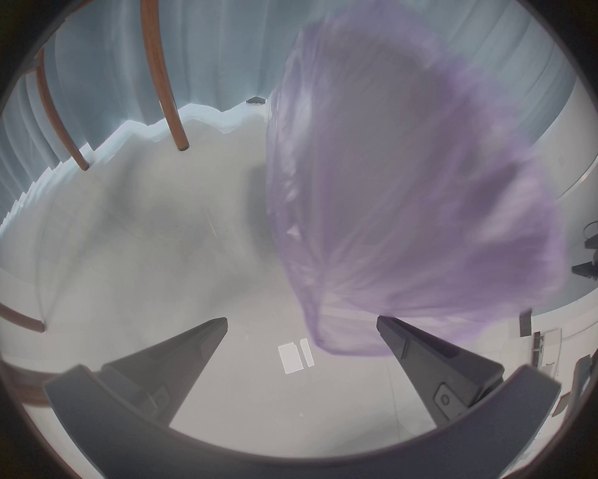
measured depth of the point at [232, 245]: 9.4 inches
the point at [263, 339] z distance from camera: 7.7 inches
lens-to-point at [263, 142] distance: 13.8 inches
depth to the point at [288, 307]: 8.7 inches
